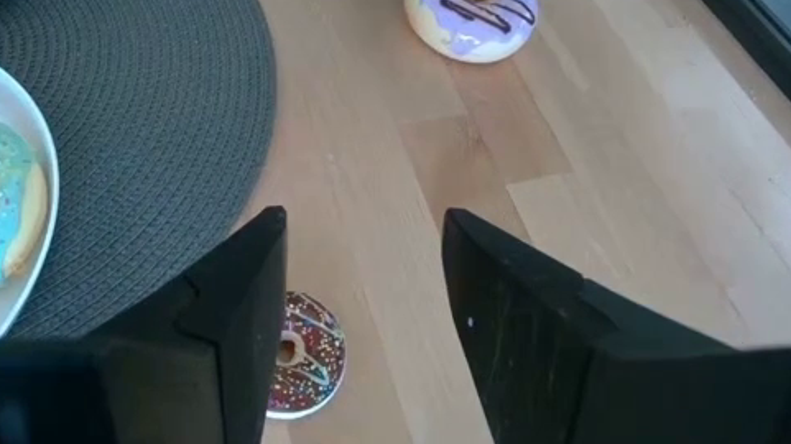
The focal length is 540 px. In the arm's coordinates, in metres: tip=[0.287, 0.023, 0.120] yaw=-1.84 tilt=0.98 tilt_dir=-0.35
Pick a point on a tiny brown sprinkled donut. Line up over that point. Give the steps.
Tiny brown sprinkled donut: at (308, 347)
Going straight down, the gripper lands at: (307, 378)
Error right in the image ~ 0.000 m
Error up in the image ~ 0.011 m
Image right, in the arm's axes = (cos(yaw), sin(yaw)) = (cos(-1.84), sin(-1.84)) = (-0.266, -0.964)
Image up, in the arm's axes = (-sin(yaw), cos(yaw)) = (0.964, -0.266)
Move = error right * image right + error up * image up = 0.000 * (-0.266, -0.964) + 0.011 * (0.964, -0.266) = (0.011, -0.003) m
Goal = tip + move = (0.287, 0.023) + (0.011, -0.003) = (0.298, 0.020) m
Distance to move = sqrt(0.011**2 + (-0.003)**2) = 0.011 m
Lined up already (within 0.02 m)? 0.011 < 0.02, so yes
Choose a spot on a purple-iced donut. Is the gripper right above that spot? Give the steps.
Purple-iced donut: at (472, 2)
Going straight down, the gripper lands at: (307, 378)
Error right in the image ~ 0.094 m
Error up in the image ~ 0.213 m
Image right, in the arm's axes = (cos(yaw), sin(yaw)) = (cos(-1.84), sin(-1.84)) = (-0.266, -0.964)
Image up, in the arm's axes = (-sin(yaw), cos(yaw)) = (0.964, -0.266)
Move = error right * image right + error up * image up = 0.094 * (-0.266, -0.964) + 0.213 * (0.964, -0.266) = (0.180, -0.147) m
Goal = tip + move = (0.287, 0.023) + (0.180, -0.147) = (0.467, -0.124) m
Distance to move = sqrt(0.180**2 + (-0.147)**2) = 0.232 m
Lined up (within 0.02 m)? 0.232 >= 0.02, so no
